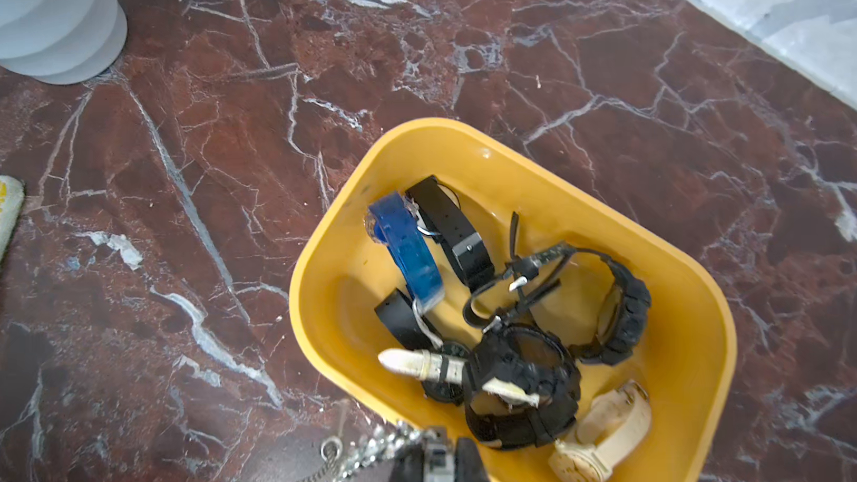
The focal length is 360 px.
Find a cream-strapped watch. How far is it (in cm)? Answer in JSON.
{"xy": [585, 460], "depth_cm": 21.8}
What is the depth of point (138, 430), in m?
0.244
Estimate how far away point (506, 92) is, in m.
0.310
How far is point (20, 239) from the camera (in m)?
0.267
